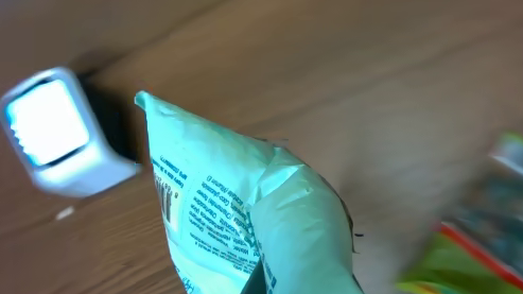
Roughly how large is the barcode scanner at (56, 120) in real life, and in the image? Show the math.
True size ~ 14.4 cm
Edge pixels: (32, 77), (96, 193)
Size in the image = sqrt((96 - 32)**2 + (193 - 77)**2) = 132 px
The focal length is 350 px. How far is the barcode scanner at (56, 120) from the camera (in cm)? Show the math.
Depth = focal length * true size / size in the image = 350 * 14.4 / 132 = 38.2 cm
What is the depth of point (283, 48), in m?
0.373
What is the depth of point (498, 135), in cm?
28.6
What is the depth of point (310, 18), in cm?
36.8
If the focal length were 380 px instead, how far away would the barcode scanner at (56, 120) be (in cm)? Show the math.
Depth = focal length * true size / size in the image = 380 * 14.4 / 132 = 41.5 cm
